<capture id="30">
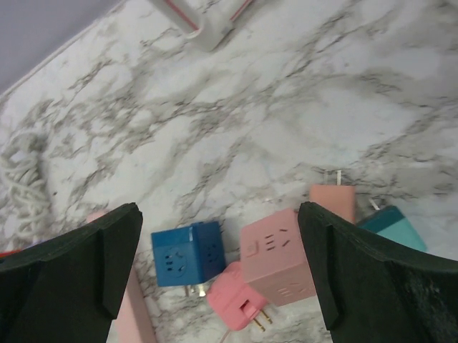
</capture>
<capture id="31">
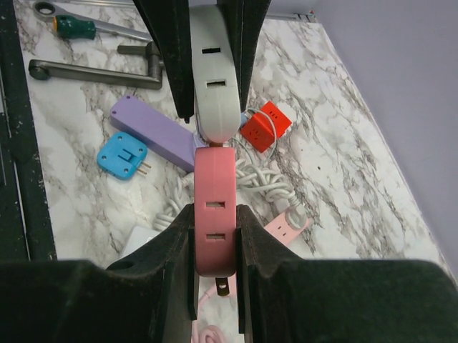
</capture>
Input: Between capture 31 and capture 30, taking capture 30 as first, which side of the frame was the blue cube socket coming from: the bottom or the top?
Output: the bottom
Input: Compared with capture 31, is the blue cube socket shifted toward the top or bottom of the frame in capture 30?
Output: bottom
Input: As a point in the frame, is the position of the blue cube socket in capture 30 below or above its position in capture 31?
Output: below
